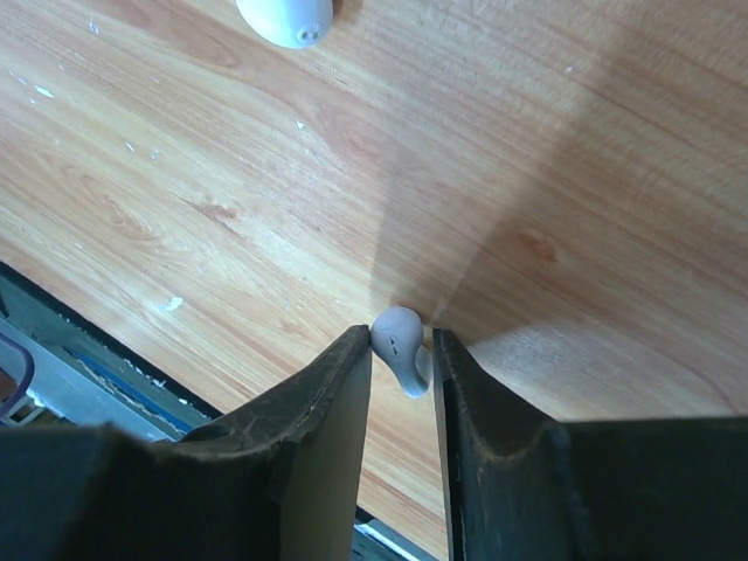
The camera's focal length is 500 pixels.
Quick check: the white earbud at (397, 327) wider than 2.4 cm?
No.
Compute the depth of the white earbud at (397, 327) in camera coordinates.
Around 0.143 m.
